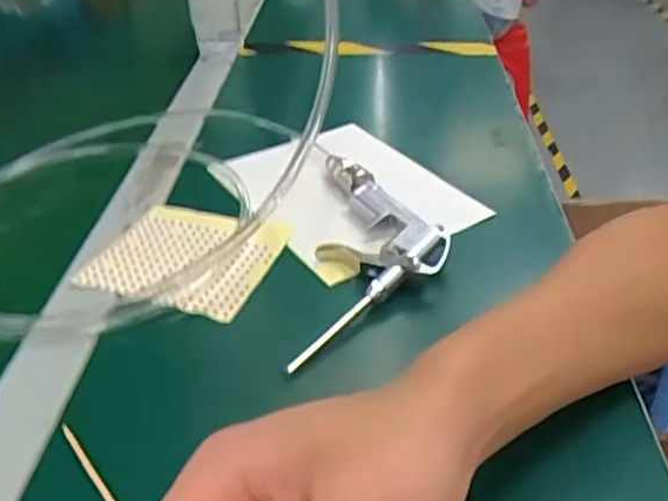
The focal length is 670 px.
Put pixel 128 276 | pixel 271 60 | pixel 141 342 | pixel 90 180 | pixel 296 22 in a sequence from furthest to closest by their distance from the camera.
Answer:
pixel 296 22, pixel 271 60, pixel 90 180, pixel 128 276, pixel 141 342

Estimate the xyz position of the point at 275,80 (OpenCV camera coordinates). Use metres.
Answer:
(-0.069, -0.202, 0.803)

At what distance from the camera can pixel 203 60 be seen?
0.79 meters

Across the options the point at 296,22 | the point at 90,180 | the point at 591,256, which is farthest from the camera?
the point at 296,22

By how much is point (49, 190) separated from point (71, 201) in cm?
1.8

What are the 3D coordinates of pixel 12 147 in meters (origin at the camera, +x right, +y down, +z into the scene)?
(-0.762, -0.245, 1.638)

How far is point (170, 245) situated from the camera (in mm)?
474

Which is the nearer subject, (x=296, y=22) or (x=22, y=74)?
(x=296, y=22)

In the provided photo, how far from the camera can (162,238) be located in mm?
479

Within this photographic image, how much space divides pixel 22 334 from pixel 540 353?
28.9cm

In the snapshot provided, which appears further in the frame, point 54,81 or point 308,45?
point 54,81

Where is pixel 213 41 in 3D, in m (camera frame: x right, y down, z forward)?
(-0.137, -0.238, 0.775)

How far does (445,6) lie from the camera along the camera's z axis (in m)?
1.40

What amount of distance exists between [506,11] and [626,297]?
1652 mm

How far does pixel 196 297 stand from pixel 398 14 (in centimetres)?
107.1

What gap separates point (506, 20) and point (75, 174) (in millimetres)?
1539

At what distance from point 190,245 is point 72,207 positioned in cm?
13.2

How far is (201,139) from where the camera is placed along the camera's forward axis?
609 millimetres

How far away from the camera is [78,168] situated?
55.2 centimetres

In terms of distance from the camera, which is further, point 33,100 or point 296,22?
point 33,100

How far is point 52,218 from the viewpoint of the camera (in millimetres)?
530

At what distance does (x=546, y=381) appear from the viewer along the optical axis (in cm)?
28.0

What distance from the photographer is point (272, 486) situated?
7.50 inches
